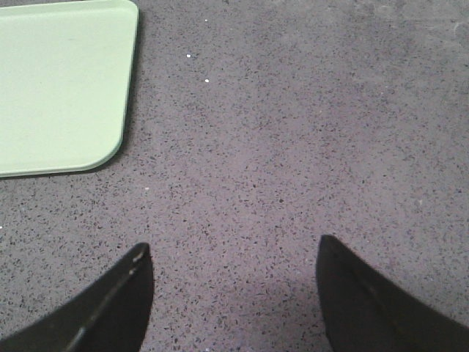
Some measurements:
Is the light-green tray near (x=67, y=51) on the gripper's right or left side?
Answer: left
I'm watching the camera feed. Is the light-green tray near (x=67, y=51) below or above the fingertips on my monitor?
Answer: above
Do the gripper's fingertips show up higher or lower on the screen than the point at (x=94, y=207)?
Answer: lower
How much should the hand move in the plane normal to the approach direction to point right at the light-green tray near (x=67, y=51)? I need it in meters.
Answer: left 0.200 and up 0.048
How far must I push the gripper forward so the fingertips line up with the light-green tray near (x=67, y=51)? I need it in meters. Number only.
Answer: 0.351
